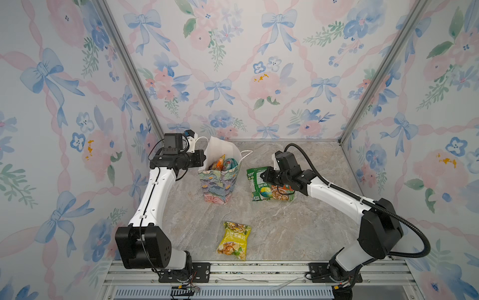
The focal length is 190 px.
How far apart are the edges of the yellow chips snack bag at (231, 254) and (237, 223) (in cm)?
12.9
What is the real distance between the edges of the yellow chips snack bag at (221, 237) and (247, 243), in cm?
11.5
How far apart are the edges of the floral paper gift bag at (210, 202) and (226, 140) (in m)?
0.327
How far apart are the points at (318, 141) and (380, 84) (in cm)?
44.0
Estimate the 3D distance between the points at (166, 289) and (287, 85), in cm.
107.0
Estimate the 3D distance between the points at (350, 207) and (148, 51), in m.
1.006
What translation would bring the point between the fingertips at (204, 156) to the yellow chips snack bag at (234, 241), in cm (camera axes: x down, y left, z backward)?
36.3, -13.0, 2.2
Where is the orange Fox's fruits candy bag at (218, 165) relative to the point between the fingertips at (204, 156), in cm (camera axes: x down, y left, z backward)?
3.8, -5.3, -6.3
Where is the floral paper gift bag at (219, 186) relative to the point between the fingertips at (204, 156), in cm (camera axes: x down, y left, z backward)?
13.5, -6.1, -1.6
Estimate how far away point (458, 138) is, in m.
0.584
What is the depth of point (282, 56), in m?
0.874
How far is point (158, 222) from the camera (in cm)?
43.6
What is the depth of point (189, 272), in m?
0.679
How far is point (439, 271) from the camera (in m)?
0.653
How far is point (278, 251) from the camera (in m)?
0.814
